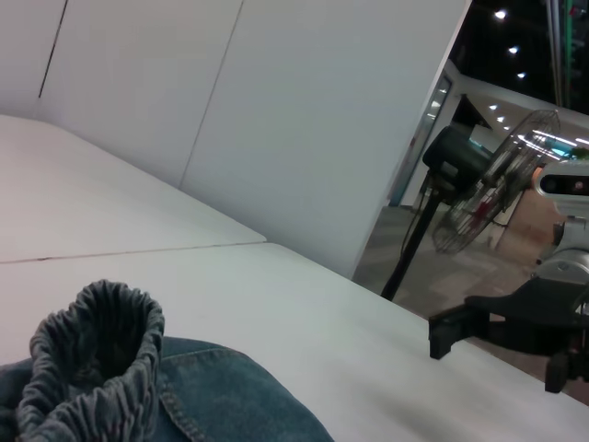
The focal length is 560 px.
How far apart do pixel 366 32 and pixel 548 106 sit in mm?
4872

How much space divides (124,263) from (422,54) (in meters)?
0.582

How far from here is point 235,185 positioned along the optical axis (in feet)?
3.412

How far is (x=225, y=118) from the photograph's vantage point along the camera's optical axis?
104.6cm

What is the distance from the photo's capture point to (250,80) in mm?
1026

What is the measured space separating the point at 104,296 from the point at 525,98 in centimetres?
564.1

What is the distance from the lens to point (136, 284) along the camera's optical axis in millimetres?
575

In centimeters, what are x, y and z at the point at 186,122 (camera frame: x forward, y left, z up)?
(107.9, 19.6, 19.5)

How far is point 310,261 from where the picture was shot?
0.938 metres

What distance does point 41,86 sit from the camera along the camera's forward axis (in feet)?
3.910

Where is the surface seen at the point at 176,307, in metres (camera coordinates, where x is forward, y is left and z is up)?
(0.558, 0.111, -0.083)

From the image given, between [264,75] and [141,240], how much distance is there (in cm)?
44.3

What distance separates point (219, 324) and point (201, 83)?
633mm

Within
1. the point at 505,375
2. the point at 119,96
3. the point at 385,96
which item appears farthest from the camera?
the point at 119,96

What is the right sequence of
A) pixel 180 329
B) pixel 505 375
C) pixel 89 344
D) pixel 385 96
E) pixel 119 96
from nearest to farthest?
pixel 89 344 < pixel 180 329 < pixel 505 375 < pixel 385 96 < pixel 119 96

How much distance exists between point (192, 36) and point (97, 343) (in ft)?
2.910

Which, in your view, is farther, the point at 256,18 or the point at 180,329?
the point at 256,18

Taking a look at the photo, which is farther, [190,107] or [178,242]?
[190,107]

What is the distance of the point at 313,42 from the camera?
976 millimetres

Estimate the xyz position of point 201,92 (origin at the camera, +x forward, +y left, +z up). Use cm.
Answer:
(106.6, 16.5, 25.0)

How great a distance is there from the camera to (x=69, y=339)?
27.8 cm

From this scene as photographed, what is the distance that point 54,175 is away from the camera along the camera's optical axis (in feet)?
2.782

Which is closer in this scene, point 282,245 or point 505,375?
point 505,375
